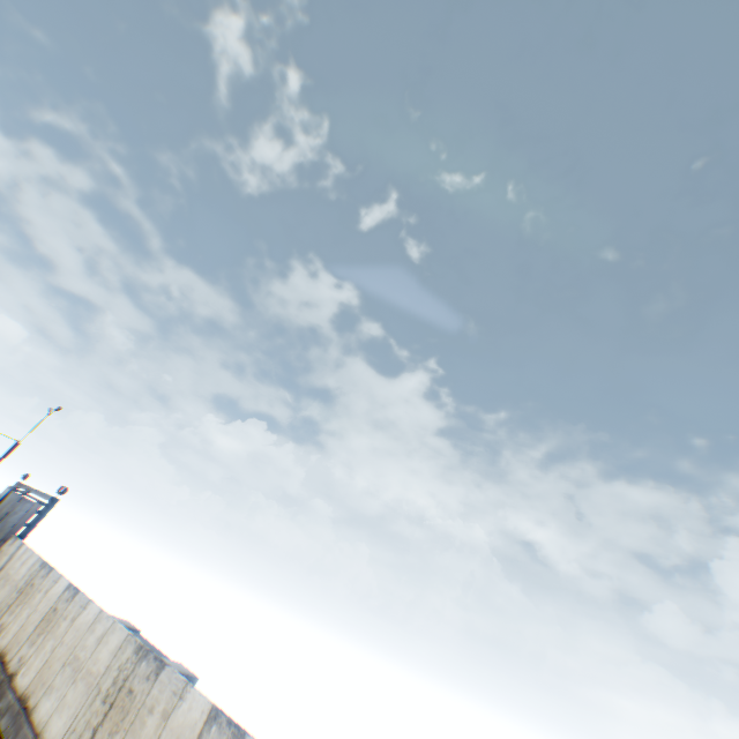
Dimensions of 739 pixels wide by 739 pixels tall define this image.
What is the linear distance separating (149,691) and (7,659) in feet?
29.9

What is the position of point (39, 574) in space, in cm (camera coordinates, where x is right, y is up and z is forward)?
(-1522, -946, 1706)

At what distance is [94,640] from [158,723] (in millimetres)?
5083

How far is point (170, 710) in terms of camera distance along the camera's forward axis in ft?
29.7

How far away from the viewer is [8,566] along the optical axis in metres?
19.4

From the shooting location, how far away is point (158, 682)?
9.76 meters

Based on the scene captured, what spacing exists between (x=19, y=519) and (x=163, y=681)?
73.2 ft

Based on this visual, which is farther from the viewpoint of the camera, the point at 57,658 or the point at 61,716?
the point at 57,658

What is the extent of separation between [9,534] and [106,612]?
53.3 ft

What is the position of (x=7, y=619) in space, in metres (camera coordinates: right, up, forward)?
(-15.49, -10.70, 15.81)

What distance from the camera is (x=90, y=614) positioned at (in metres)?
13.2

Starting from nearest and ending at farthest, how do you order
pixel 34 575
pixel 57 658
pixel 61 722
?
pixel 61 722, pixel 57 658, pixel 34 575

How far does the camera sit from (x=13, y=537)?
21750mm

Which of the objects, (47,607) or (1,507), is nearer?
(47,607)

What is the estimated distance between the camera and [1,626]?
1567 cm

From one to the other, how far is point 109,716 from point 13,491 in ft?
91.6

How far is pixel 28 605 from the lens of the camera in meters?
15.7

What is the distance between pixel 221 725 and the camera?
26.8ft

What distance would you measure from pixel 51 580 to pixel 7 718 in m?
5.45

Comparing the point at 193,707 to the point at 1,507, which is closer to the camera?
the point at 193,707

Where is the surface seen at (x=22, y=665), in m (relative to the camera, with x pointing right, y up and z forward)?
(-12.36, -10.55, 13.16)

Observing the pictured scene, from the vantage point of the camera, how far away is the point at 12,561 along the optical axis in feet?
64.1

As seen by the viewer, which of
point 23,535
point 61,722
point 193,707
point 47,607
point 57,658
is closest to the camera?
point 193,707
